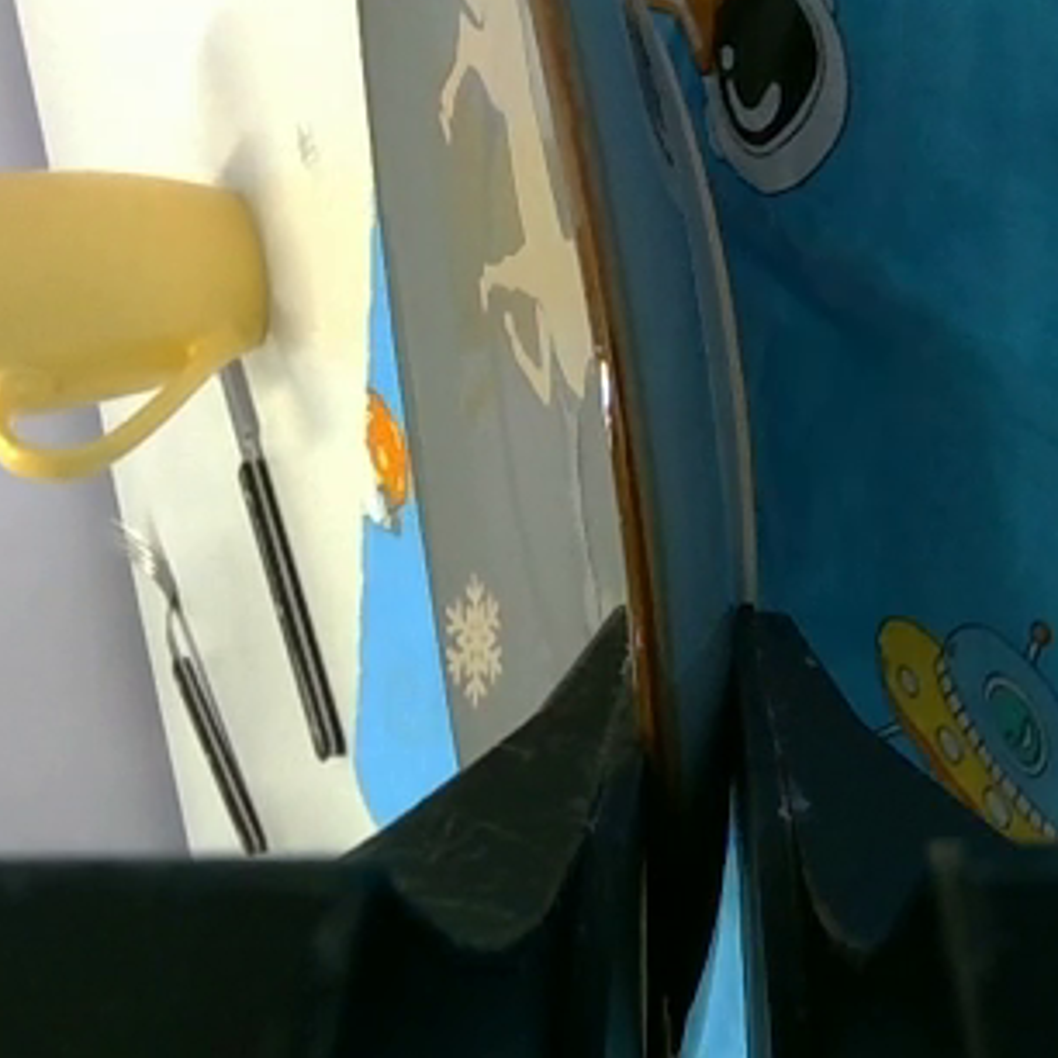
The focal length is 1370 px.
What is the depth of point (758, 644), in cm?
12.7
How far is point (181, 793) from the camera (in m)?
0.806
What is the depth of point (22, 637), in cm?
81.4
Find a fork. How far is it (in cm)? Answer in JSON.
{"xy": [191, 675], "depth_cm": 68.4}
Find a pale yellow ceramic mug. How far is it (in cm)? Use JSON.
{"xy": [74, 292], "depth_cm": 42.8}
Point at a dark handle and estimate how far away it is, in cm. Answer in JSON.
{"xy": [312, 682], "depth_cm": 48.7}
